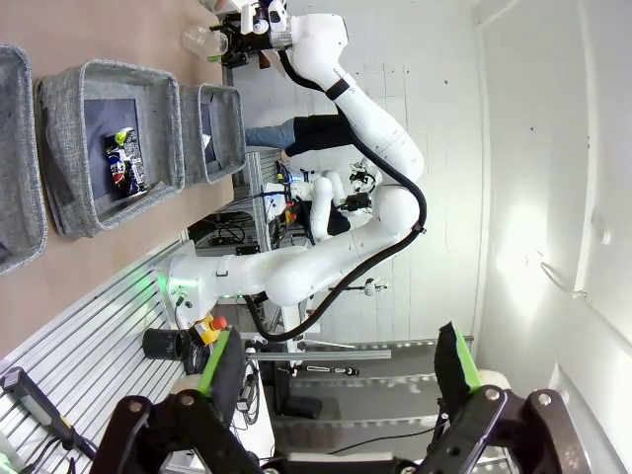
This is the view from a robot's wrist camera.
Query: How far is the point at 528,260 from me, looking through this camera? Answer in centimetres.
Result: 262.8 centimetres.
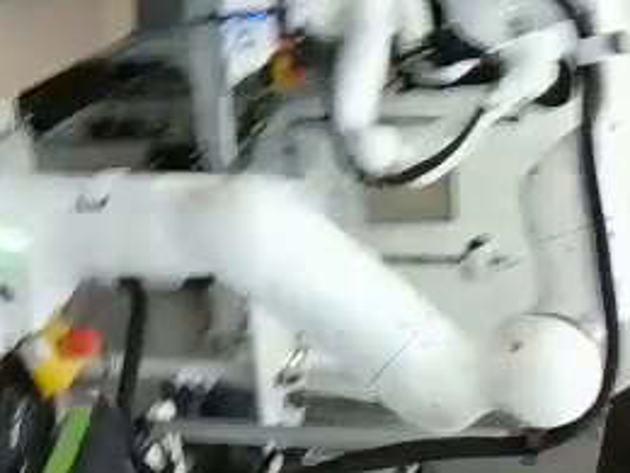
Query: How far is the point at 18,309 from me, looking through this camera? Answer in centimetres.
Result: 96.8 centimetres.
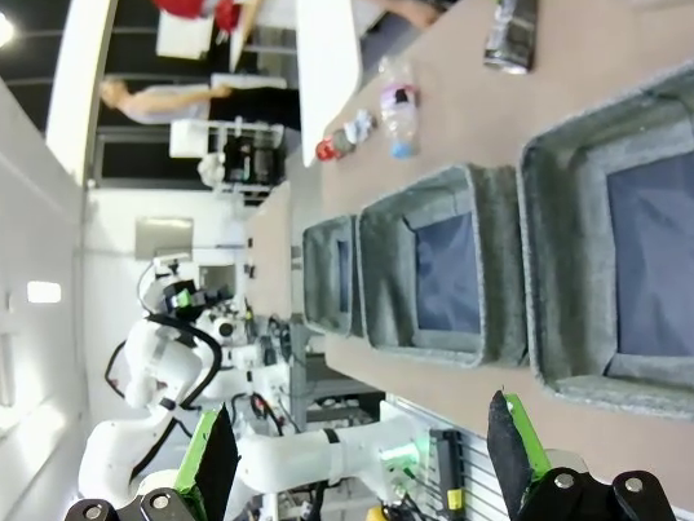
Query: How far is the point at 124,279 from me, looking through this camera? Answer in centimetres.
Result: 524.6 centimetres.
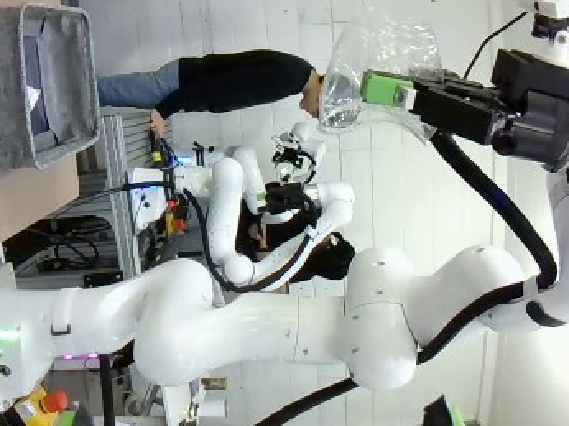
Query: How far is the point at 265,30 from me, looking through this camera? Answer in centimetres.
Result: 355.9 centimetres.
